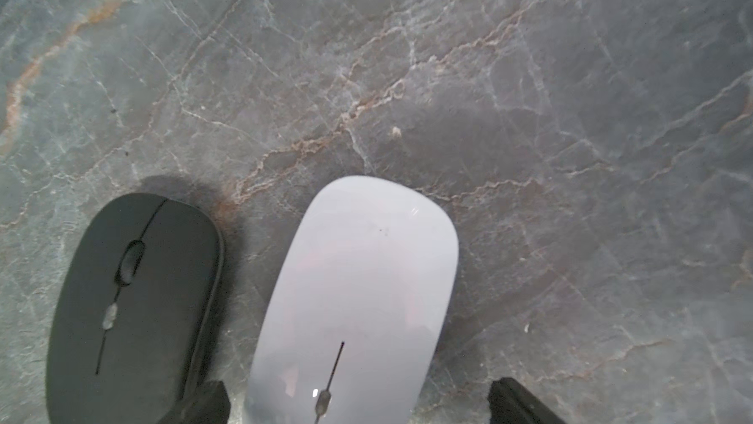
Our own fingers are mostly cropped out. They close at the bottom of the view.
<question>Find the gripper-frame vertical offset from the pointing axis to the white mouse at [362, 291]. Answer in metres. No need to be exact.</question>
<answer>It's 0.03m up in the gripper's frame.</answer>
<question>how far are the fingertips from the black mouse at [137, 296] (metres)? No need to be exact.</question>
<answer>Distance is 0.09m.</answer>
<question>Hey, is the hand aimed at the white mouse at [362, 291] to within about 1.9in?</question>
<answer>Yes</answer>
